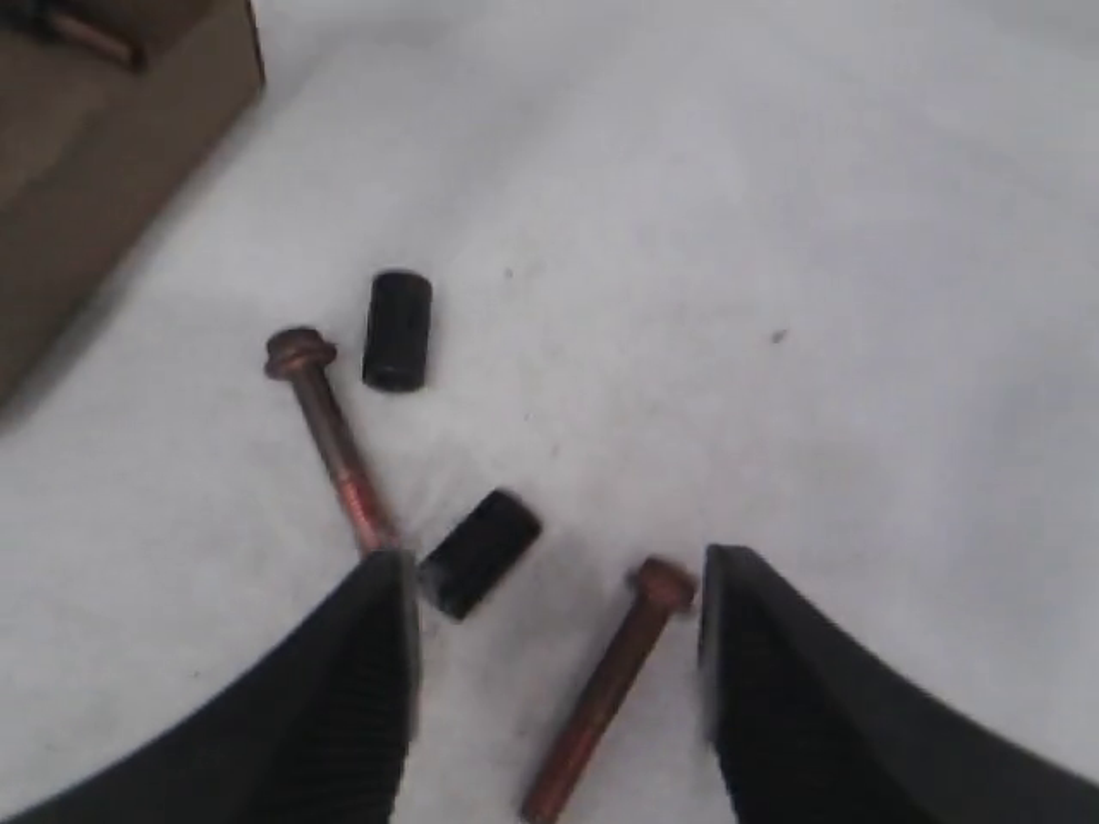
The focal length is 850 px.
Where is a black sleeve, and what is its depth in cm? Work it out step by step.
Pixel: (483, 550)
Endpoints: (430, 603), (526, 507)
Apparent size = sqrt((526 - 430)^2 + (603 - 507)^2) = 136 px
Physical size: about 3.2 cm
Distance from the camera = focal length * physical size / apparent size = 850 * 3.2 / 136 = 20.0 cm
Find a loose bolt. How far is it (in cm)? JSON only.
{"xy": [601, 704], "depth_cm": 19.6}
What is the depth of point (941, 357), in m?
0.252
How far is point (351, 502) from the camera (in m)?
0.209
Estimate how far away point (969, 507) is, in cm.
23.4
